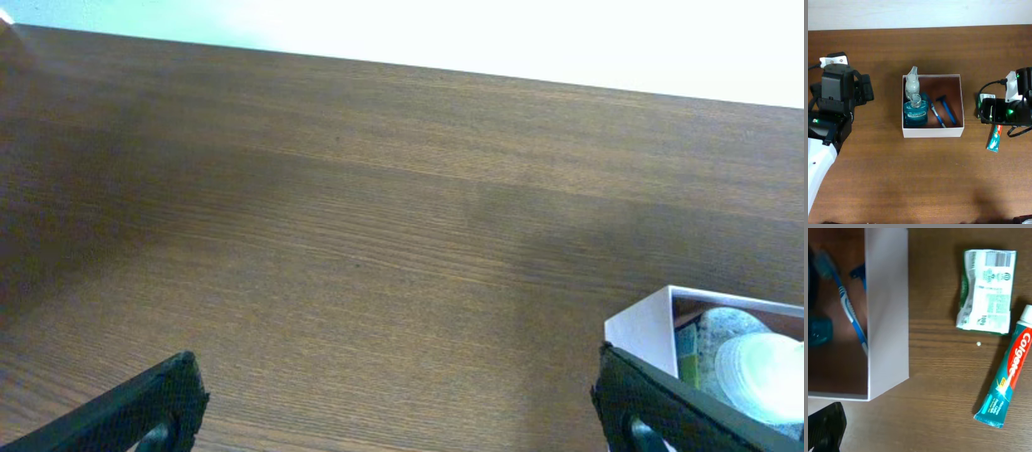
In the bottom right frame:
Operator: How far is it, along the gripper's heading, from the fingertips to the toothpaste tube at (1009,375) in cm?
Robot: 11.5
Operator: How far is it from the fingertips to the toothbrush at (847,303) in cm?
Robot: 24.1
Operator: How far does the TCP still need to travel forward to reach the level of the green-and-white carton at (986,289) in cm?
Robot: 14.2
